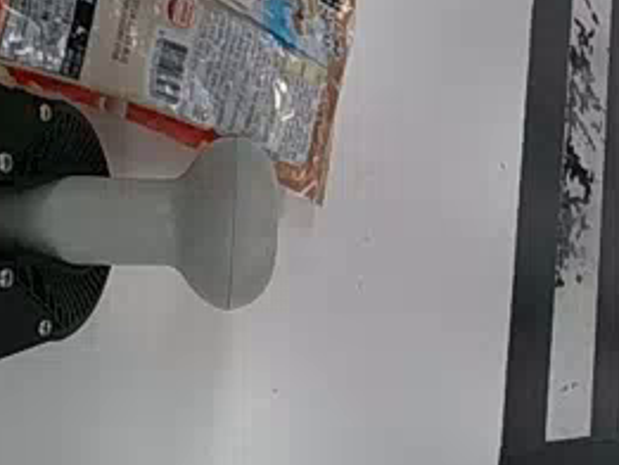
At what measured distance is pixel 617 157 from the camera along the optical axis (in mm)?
2639

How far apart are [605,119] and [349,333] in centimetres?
265.5

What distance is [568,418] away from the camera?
2.264 m

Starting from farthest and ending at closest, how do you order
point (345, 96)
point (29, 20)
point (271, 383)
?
point (345, 96) > point (271, 383) > point (29, 20)

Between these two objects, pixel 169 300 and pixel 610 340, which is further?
pixel 610 340

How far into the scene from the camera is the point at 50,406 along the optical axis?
25.3 cm

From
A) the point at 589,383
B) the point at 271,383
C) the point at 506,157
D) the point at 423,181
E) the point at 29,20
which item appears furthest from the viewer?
the point at 589,383

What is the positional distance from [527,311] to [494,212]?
170.9 centimetres

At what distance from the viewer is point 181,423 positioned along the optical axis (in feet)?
0.985

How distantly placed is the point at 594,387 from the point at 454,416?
92.01 inches

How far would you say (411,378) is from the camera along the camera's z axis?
1.418 feet

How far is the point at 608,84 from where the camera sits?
2.585m

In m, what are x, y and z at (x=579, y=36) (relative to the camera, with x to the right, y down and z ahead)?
(1.223, -0.893, 2.403)

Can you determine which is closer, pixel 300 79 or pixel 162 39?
pixel 162 39

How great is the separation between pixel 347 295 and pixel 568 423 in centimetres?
227.8

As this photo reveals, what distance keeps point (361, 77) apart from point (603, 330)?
2.552m

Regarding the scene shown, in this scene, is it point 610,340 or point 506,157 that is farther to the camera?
point 610,340

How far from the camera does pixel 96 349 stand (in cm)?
26.8

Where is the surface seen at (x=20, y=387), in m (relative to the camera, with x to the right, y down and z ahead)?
(-0.142, 0.076, 0.243)

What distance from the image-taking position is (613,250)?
259.0 cm

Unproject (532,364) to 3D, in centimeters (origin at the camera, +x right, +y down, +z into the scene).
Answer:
(85.7, 50.9, 208.0)

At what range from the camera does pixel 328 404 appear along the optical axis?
374 millimetres

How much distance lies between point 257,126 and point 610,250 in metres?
2.708
